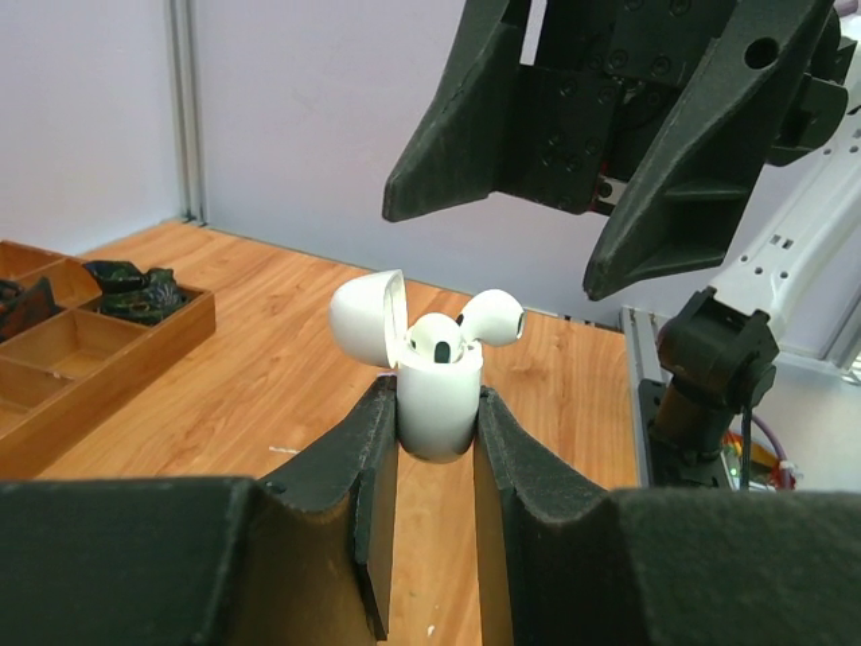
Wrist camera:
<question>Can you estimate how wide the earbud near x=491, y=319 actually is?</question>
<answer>1.7 cm</answer>
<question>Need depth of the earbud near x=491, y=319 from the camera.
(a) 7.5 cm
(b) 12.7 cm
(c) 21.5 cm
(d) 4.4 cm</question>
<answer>b</answer>
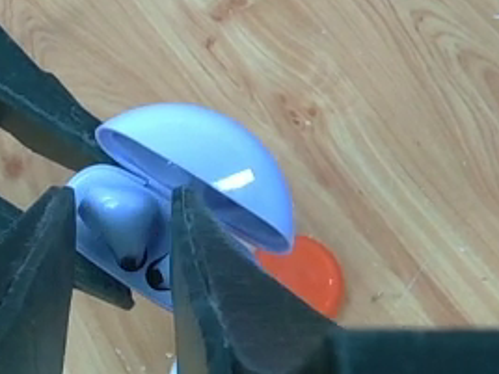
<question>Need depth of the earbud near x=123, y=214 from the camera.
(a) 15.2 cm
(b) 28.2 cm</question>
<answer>a</answer>
